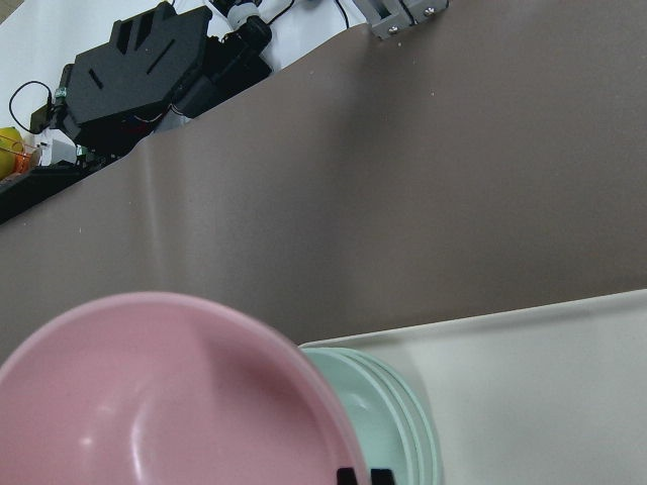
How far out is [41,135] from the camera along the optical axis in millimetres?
968

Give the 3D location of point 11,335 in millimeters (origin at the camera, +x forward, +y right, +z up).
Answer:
(686, -461, -140)

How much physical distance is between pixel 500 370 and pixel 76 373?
0.843ft

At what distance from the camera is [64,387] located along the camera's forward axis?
19.5 centimetres

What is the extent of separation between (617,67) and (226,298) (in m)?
0.376

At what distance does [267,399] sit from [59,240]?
1.904ft

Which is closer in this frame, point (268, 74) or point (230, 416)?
point (230, 416)

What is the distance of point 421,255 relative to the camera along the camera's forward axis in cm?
36.6

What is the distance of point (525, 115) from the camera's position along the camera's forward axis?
0.342 meters

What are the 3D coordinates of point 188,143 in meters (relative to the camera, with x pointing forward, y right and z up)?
(0.544, -0.158, 0.113)

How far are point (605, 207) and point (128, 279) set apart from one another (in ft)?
1.613

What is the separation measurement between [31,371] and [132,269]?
1.261 feet

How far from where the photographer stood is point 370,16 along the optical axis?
0.391m

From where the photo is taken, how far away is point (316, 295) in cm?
41.1

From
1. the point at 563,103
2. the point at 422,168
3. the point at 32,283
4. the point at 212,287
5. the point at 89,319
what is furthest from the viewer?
the point at 32,283

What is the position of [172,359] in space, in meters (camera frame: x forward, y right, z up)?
(0.204, -0.066, -0.052)

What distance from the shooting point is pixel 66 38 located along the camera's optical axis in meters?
0.999

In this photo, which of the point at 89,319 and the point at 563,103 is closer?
the point at 89,319

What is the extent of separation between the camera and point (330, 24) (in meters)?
0.596

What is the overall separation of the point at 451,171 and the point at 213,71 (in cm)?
32.7

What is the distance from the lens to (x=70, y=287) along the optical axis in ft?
2.046

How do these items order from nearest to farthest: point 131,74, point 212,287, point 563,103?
1. point 563,103
2. point 212,287
3. point 131,74

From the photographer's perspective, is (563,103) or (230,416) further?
(563,103)
